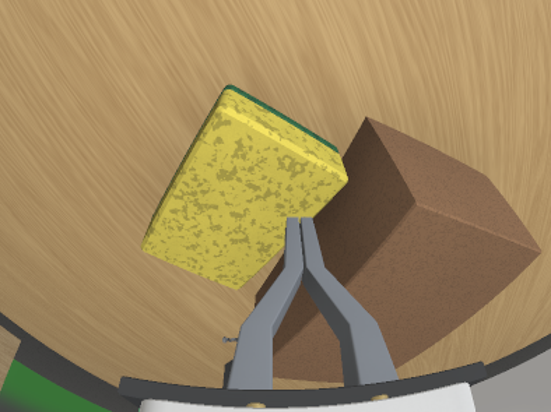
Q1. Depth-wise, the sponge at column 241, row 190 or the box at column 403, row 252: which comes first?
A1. the box

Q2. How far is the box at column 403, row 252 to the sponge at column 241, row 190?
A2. about 3.0 inches

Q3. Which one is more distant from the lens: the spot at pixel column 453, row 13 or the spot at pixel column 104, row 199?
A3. the spot at pixel column 104, row 199

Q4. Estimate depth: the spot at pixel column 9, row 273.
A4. about 9.9 inches

